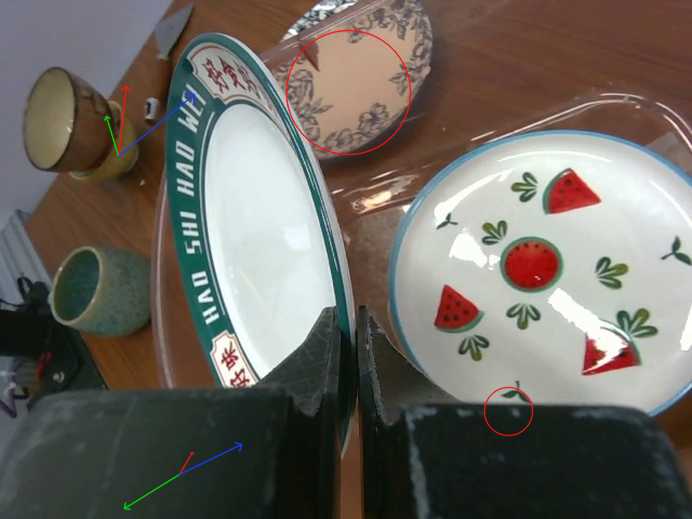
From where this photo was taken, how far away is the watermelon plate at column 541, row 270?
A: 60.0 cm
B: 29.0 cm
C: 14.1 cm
B
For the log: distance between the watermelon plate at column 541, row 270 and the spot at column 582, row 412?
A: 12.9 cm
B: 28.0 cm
B
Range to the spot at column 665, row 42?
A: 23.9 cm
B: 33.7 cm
B
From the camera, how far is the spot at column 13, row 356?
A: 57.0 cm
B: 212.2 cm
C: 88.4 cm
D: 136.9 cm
A
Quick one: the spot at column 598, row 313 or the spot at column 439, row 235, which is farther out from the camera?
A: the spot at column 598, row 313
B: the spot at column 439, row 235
B
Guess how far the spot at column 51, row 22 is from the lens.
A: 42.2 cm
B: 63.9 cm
B
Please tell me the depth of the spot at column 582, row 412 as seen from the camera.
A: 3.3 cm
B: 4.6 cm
A
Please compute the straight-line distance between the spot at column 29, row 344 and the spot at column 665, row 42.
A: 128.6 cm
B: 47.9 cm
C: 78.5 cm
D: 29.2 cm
C
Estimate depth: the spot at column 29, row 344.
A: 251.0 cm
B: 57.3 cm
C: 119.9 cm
B
